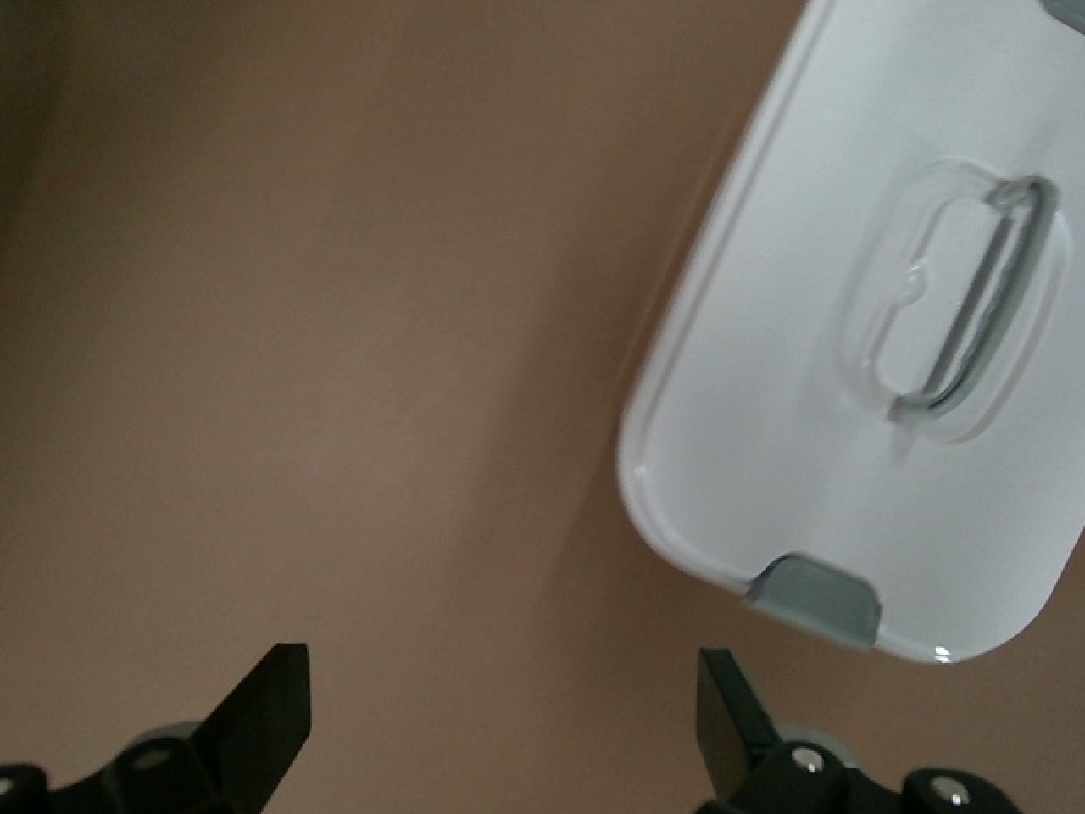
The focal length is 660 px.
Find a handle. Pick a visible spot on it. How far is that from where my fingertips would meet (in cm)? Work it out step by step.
Where the fingertips would meet: at (506, 662), depth ≈ 16.4 cm
Handle: at (1034, 194), depth ≈ 30.8 cm
Forward = object depth − fingertip depth = 30.8 − 16.4 = 14.4 cm
Right of the fingertips ≈ 24.1 cm
Down from the fingertips ≈ -16.7 cm
Total distance = √(forward² + right² + down²) = √(14.4² + 24.1² + (-16.7)²) = 32.7 cm
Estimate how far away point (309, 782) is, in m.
0.441
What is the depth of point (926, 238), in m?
0.309
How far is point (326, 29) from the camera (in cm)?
39.9
